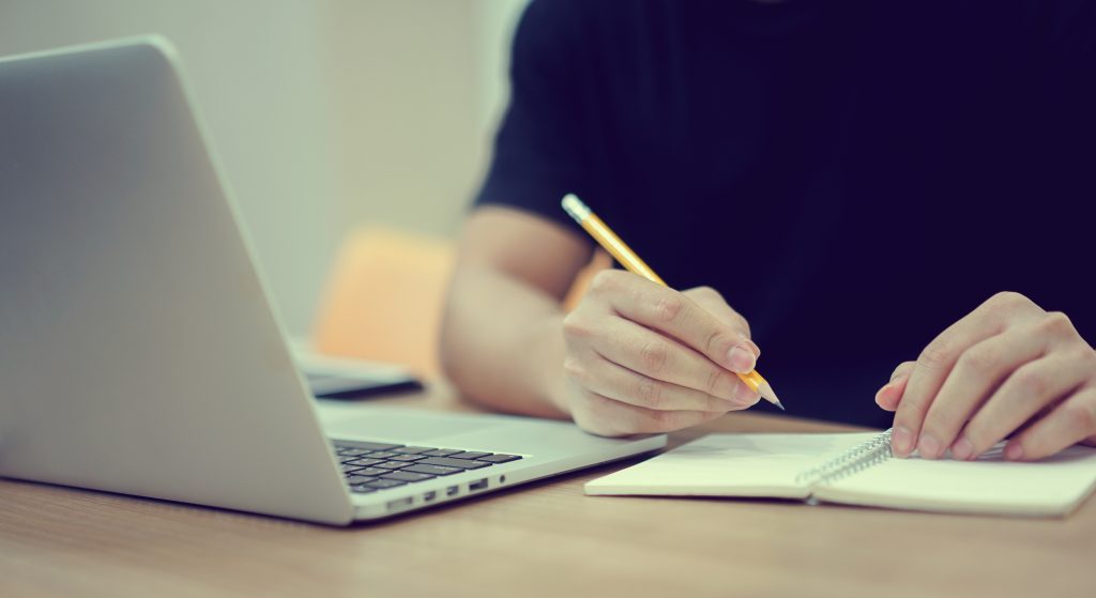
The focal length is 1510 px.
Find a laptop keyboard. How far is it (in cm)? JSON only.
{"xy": [406, 463], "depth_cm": 77.6}
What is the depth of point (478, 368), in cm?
109.8
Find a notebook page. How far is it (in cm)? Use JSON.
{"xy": [731, 466], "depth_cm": 77.2}
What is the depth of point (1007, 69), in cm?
111.9
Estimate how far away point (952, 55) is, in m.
1.134
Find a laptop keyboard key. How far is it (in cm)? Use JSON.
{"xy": [453, 462], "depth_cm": 77.3}
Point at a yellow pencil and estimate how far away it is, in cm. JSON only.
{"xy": [644, 272], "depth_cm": 87.3}
